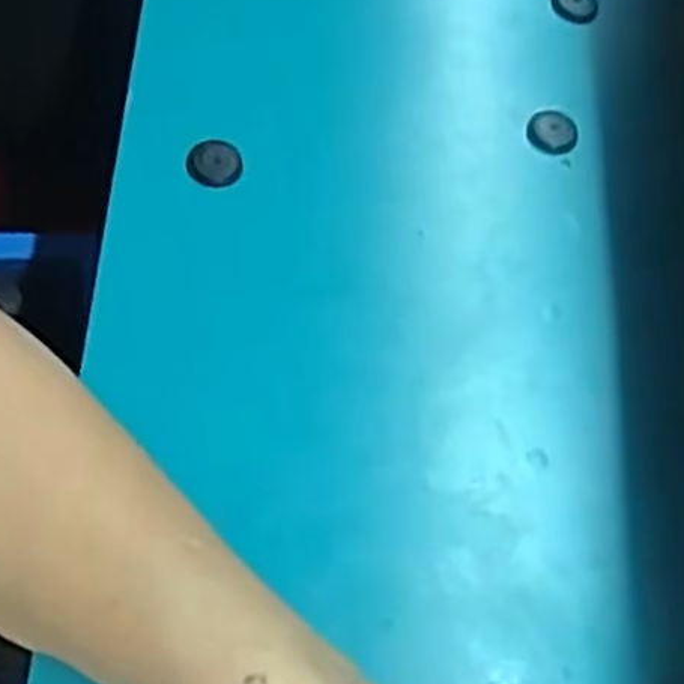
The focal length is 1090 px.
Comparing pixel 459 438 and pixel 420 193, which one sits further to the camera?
pixel 420 193

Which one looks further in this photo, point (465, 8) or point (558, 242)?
point (465, 8)

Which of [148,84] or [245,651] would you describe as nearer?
[245,651]

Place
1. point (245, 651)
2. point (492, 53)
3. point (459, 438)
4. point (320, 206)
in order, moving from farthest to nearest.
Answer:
point (492, 53) > point (320, 206) > point (459, 438) > point (245, 651)

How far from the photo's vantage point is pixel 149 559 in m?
0.279

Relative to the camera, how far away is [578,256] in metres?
0.424

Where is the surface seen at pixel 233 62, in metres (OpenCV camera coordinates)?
(-0.045, -0.116, 0.470)

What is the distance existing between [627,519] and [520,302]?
93mm

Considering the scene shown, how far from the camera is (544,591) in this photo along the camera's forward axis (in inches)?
13.88

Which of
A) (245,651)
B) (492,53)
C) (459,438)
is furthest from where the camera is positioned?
(492,53)

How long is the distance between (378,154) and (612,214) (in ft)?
0.319

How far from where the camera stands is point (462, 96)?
0.466 m

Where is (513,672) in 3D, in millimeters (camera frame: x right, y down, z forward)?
(55, 105, 336)

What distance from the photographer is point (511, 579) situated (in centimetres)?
35.4

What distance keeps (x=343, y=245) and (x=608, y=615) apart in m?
0.168

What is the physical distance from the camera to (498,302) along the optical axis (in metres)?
0.411

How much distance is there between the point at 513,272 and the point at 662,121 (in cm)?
10.3

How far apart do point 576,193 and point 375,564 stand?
179mm

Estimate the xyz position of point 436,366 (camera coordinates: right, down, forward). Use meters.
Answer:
(0.035, 0.009, 0.397)

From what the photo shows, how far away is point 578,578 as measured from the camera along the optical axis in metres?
0.356

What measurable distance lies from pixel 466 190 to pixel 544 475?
0.126 meters

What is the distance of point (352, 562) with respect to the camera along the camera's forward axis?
14.05 inches

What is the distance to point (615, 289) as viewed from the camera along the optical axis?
0.418m
